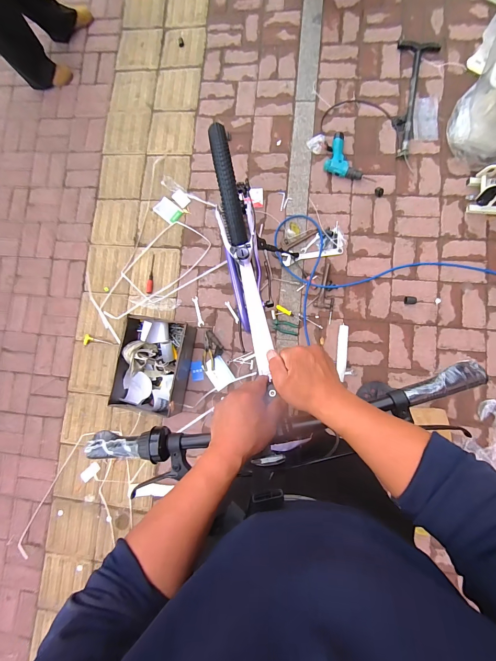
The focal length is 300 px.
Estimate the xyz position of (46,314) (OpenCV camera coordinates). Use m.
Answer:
(-1.046, -0.083, 1.541)

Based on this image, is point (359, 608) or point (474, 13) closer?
point (359, 608)

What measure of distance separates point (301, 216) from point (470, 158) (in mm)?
780

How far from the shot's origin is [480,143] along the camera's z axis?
1290mm

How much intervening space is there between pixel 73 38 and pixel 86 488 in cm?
248.8

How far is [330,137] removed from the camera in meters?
1.424

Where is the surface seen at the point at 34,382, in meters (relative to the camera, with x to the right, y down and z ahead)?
(-1.082, 0.262, 1.505)

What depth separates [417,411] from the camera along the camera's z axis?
1177 mm

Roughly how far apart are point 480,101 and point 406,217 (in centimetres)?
50.2

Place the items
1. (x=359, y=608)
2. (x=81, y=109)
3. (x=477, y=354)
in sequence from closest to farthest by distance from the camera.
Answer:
(x=359, y=608)
(x=477, y=354)
(x=81, y=109)

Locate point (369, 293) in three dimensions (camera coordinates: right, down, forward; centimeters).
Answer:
(54.6, -16.6, 133.7)

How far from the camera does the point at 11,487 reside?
4.731 feet

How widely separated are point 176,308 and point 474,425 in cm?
139.1

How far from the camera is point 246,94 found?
5.049 ft

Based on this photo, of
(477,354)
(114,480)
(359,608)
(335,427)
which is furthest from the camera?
(114,480)

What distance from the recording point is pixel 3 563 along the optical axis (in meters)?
1.409

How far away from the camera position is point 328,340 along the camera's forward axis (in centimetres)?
134.2

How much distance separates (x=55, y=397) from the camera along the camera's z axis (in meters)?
1.526

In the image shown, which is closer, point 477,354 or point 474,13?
point 477,354

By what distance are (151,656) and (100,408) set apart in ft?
4.605

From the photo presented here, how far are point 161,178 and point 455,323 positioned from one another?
5.094 feet

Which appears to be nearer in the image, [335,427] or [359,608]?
[359,608]

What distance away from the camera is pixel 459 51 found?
1455mm
